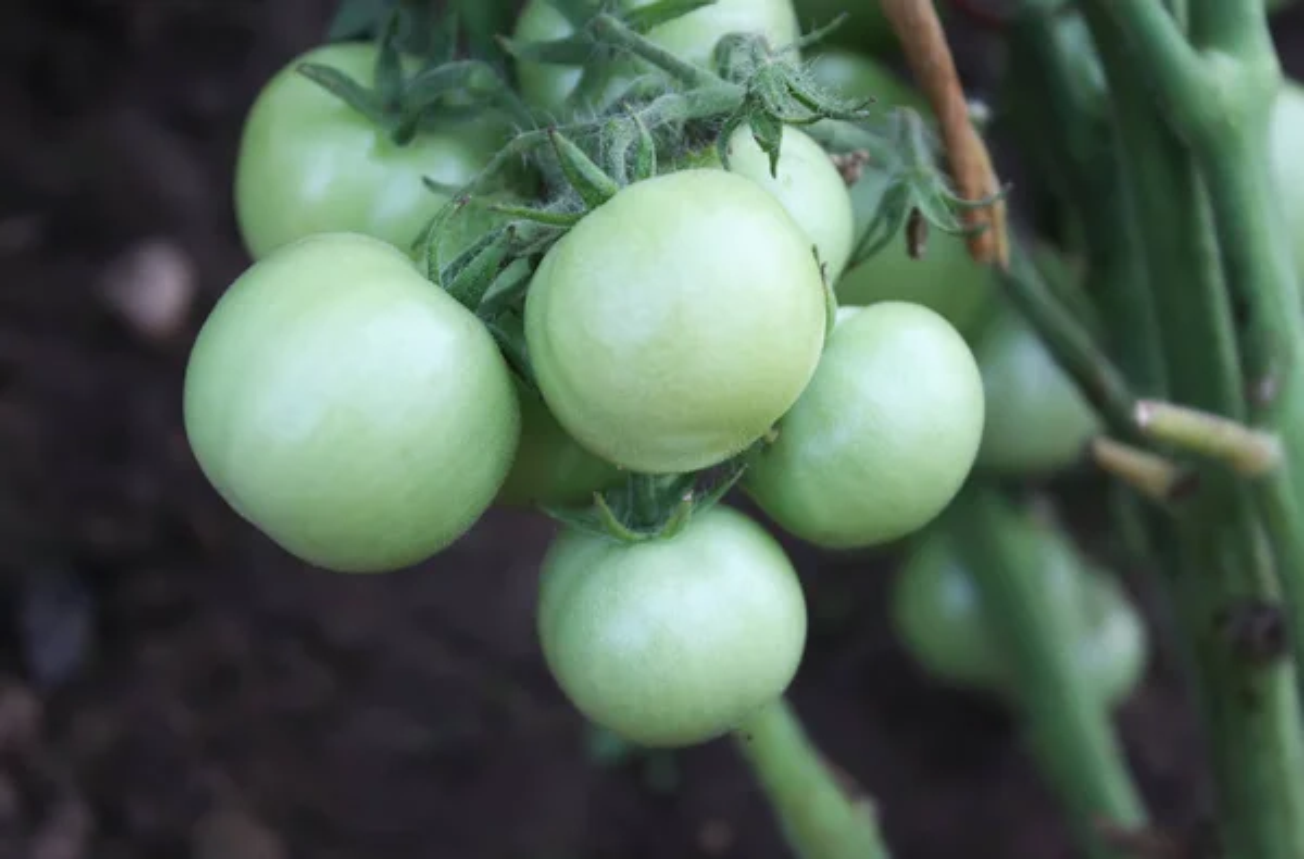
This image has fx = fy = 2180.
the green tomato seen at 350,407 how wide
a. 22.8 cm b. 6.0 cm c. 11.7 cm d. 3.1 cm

b. 6.0 cm

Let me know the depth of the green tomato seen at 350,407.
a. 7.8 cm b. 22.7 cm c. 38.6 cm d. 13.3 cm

c. 38.6 cm

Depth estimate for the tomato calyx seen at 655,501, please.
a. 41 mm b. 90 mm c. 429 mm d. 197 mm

c. 429 mm

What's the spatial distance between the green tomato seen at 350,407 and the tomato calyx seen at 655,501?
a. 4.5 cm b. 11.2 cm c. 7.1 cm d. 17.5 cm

c. 7.1 cm

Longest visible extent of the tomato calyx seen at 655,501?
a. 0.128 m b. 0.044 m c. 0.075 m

b. 0.044 m

